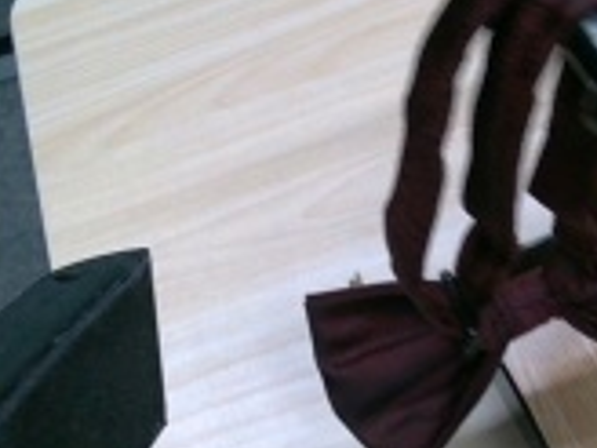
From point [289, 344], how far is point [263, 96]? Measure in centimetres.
My estimate is 11.7 cm.
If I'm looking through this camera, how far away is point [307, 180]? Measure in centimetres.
Close to 33.0 cm.
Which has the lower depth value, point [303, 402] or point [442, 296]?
Point [442, 296], by the look of it.
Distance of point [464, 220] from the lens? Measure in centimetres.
The camera is 30.6 cm from point [464, 220].
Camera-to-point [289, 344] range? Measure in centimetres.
I'd say 29.6 cm.
